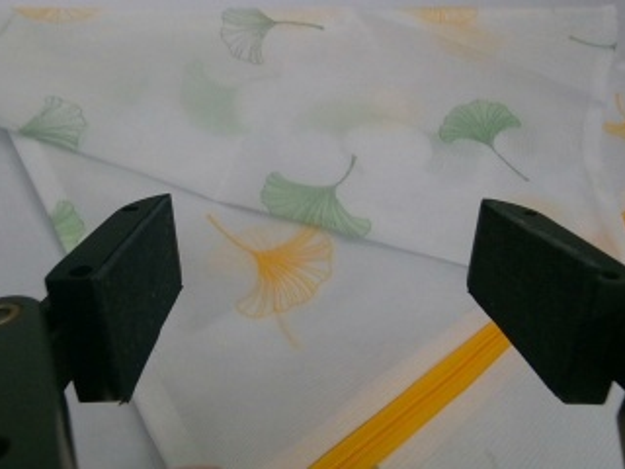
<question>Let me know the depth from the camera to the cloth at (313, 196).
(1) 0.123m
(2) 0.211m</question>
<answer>2</answer>
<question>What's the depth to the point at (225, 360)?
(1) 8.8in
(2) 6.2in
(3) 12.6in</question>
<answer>2</answer>
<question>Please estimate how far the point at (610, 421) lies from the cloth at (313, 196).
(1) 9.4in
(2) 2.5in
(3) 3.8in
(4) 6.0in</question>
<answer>4</answer>
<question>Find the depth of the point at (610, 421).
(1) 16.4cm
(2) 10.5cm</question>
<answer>1</answer>
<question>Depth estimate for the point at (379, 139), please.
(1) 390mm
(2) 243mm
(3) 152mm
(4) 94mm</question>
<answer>2</answer>
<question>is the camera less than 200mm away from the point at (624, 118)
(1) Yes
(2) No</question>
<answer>2</answer>
